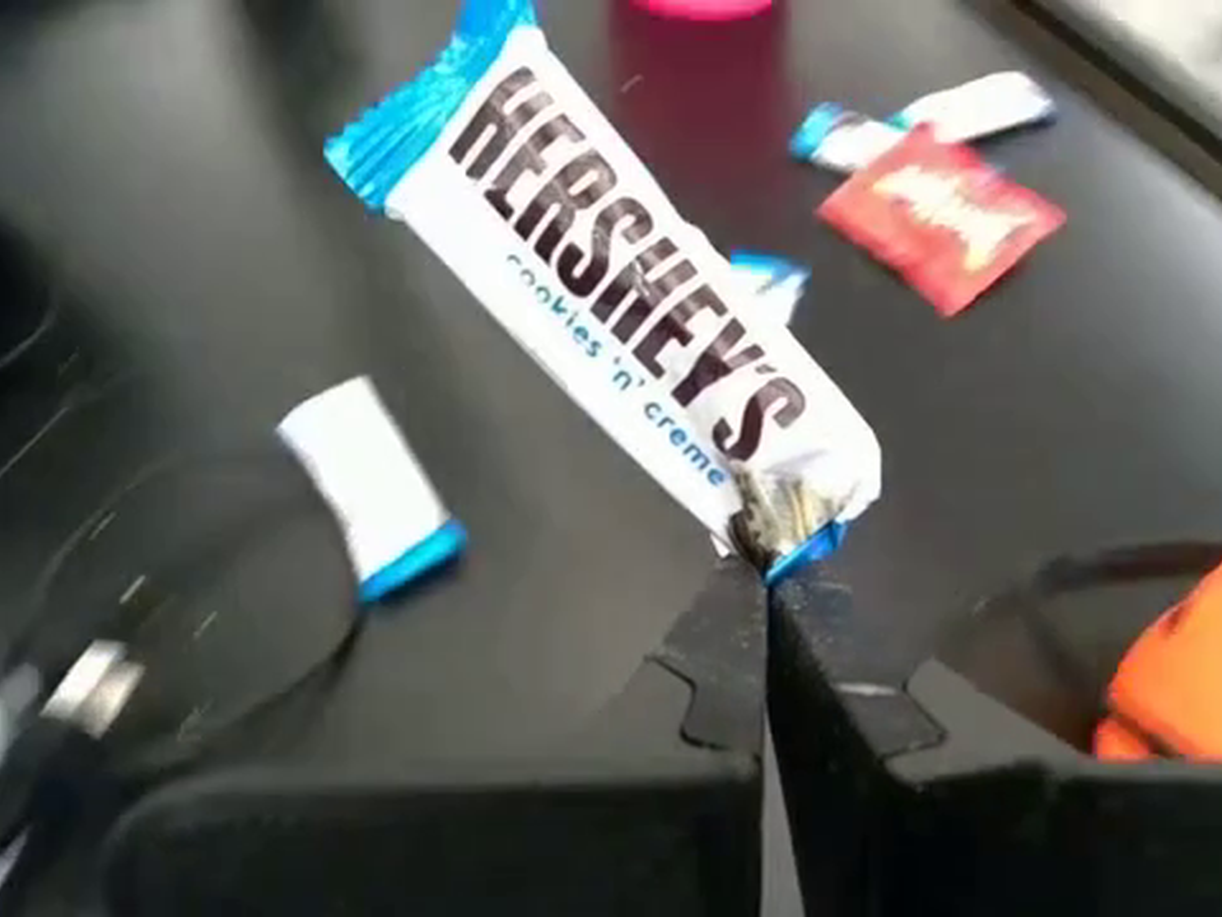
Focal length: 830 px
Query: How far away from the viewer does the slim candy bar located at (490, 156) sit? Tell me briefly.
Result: 9.7 cm or so.
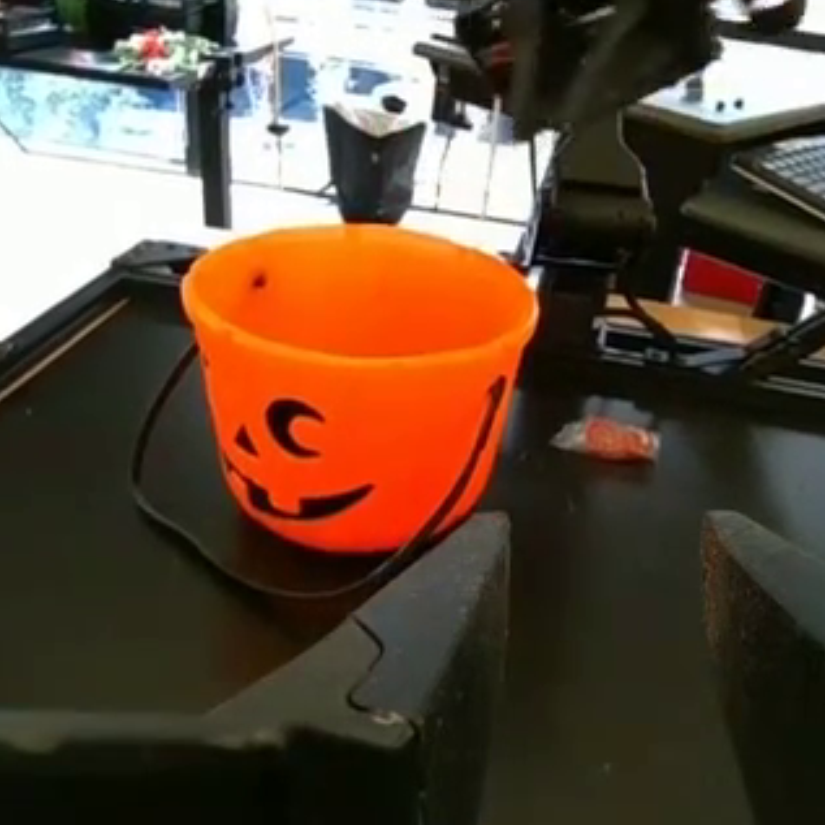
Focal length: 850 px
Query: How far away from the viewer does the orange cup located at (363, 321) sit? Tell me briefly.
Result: 51.7 cm or so.
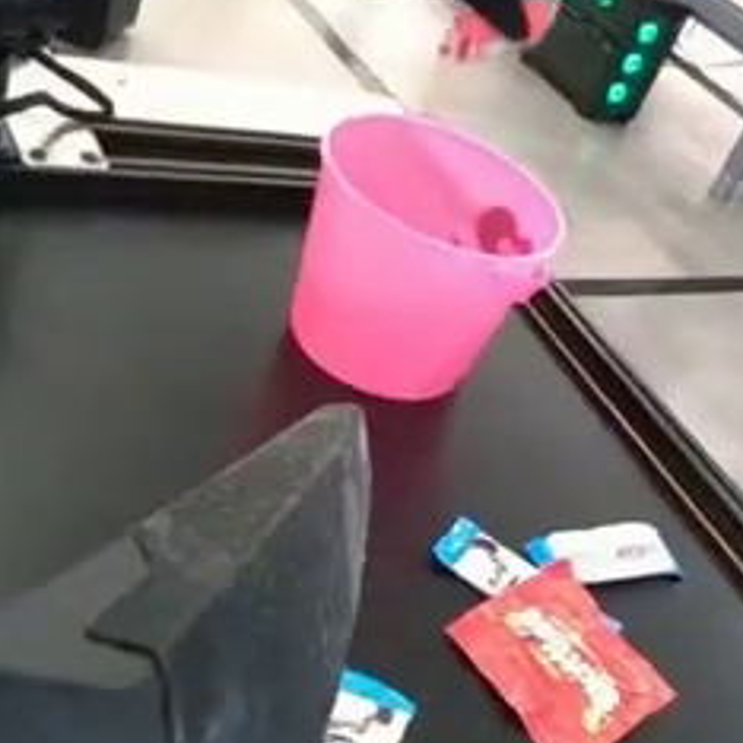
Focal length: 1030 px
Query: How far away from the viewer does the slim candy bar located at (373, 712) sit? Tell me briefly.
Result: 41.5 cm or so.
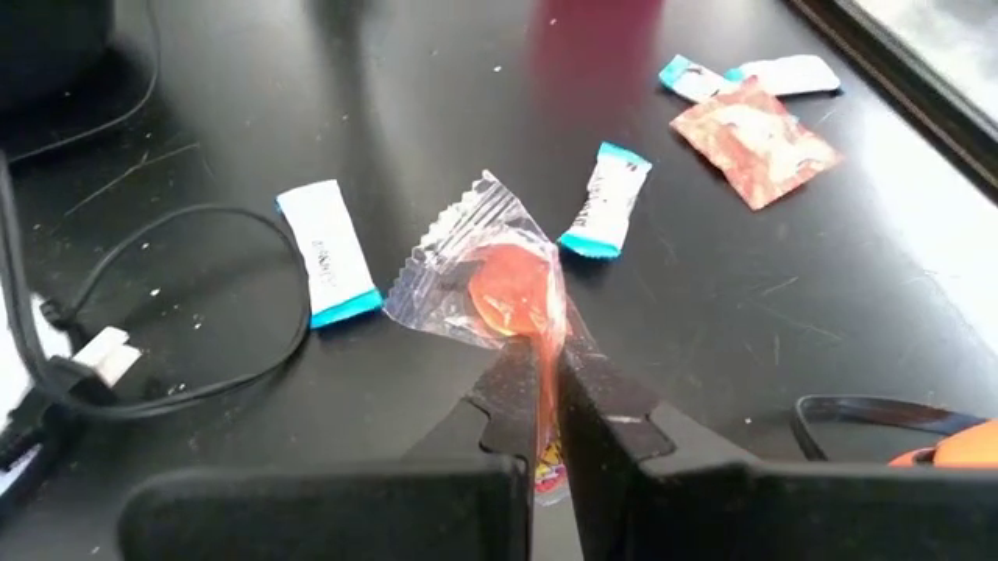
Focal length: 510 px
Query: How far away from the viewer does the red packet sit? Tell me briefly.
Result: 33.3 cm or so.
